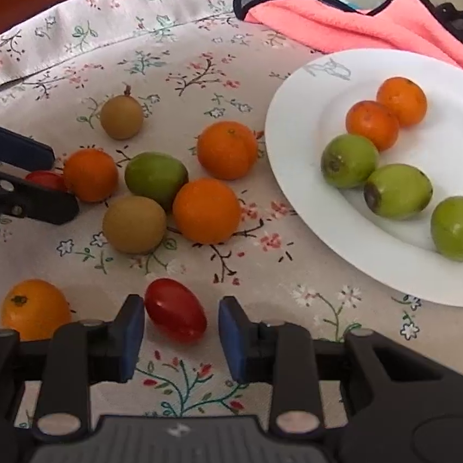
### Which direction, right or left, would the red tomato at (175,311) need to go to end up on the other side of the green fruit at (399,190) as seen by the camera?
A) right
B) left
A)

### Measuring each object's horizontal distance from the right edge of the image, which is farther, the red tomato at (175,311) or the green fruit at (399,190)?
A) the red tomato
B) the green fruit
A)

